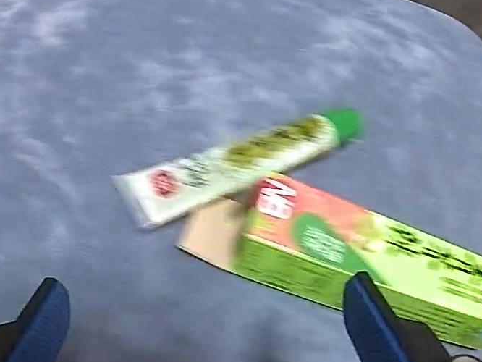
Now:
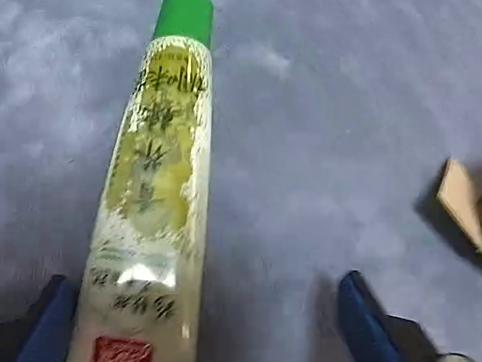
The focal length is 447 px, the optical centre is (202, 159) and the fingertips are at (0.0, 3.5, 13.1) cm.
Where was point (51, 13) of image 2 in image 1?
[222, 64]
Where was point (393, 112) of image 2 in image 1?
[409, 189]
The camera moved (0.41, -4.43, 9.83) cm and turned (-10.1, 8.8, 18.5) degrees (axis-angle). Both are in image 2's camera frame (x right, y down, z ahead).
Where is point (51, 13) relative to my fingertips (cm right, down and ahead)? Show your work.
Match in image 1: (222, 64)
Lens distortion: too large to triangulate
Estimated depth ~ 16.9 cm
Right of the camera ~ -6.2 cm
Down from the camera ~ -6.0 cm
Offset = (right, down, depth) - fingertips = (-6.2, -6.0, 16.9) - (0.0, 3.5, 13.1) = (-6.2, -9.5, 3.8) cm
Between the fingers? no
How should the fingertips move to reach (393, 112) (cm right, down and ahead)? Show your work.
Match in image 1: (409, 189)
Lens distortion: too large to triangulate
Estimated depth ~ 16.5 cm
Right of the camera ~ 7.6 cm
Down from the camera ~ -1.9 cm
Offset = (right, down, depth) - fingertips = (7.6, -1.9, 16.5) - (0.0, 3.5, 13.1) = (7.6, -5.4, 3.4) cm
Between the fingers? no
